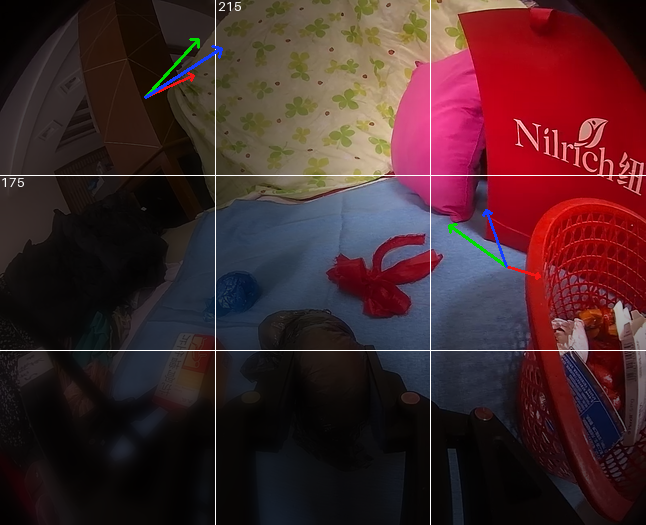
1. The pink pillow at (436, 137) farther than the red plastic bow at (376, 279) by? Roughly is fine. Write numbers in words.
fifty-three millimetres
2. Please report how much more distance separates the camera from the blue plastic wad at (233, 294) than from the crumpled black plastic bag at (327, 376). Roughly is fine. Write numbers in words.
two hundred sixty millimetres
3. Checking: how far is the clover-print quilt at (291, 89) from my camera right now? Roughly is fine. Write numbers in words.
seven hundred sixty-four millimetres
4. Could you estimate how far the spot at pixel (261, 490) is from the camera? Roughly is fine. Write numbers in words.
one hundred sixty-three millimetres
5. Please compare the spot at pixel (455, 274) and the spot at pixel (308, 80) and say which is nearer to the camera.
the spot at pixel (455, 274)
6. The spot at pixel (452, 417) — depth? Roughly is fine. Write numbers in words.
seventy millimetres
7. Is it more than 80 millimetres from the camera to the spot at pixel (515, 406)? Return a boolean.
true
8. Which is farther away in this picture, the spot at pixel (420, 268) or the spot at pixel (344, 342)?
the spot at pixel (420, 268)
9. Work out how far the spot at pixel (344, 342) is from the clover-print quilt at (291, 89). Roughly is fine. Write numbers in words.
one thousand fifty-two millimetres
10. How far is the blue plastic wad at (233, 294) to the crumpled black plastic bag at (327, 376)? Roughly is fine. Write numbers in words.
two hundred ninety-seven millimetres
